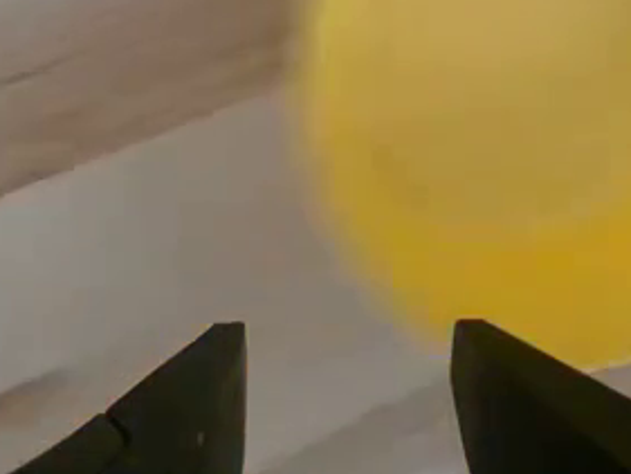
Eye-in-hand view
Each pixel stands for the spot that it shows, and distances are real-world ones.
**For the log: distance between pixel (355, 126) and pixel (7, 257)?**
It's about 0.087m.

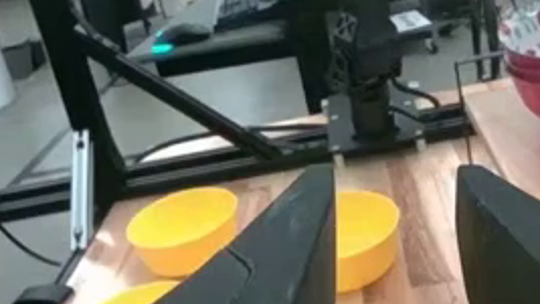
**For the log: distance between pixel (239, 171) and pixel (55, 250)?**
It's about 0.260m.

